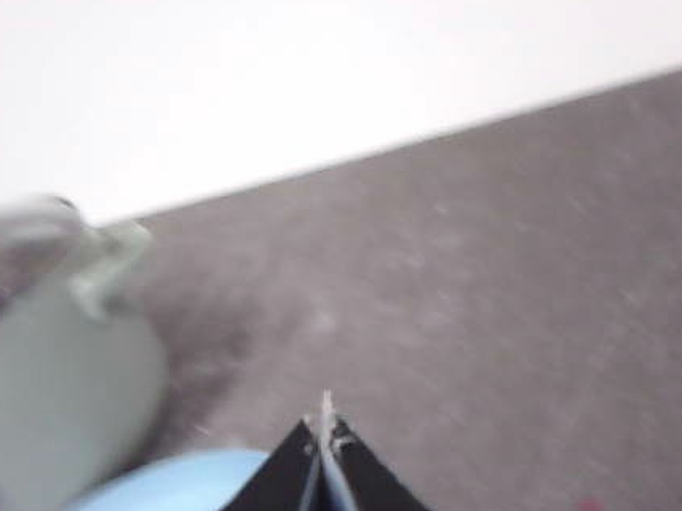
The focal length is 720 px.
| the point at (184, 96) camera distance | 80 cm |
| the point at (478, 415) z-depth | 37 cm |
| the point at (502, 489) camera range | 32 cm |
